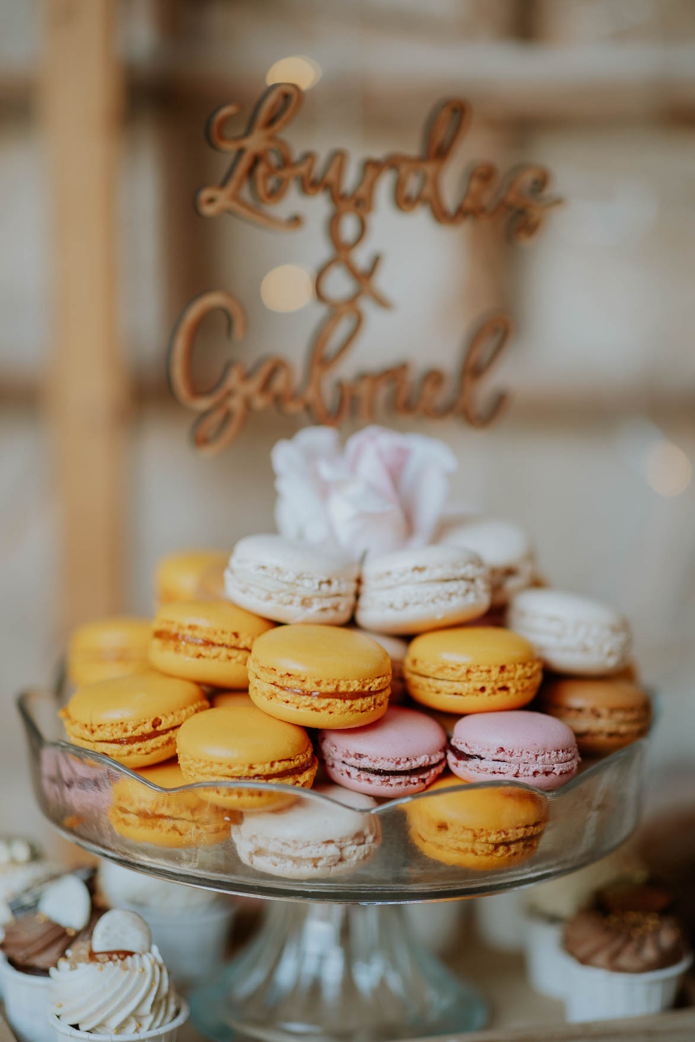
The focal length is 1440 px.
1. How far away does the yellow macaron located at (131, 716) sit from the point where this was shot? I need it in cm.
About 45.5 cm.
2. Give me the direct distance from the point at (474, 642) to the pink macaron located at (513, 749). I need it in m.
About 0.040 m.
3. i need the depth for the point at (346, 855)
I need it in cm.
About 43.0 cm.
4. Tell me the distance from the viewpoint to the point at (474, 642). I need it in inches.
About 18.5 in.
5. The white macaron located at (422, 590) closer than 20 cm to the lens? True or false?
False.
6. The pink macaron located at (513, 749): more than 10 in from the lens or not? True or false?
True.
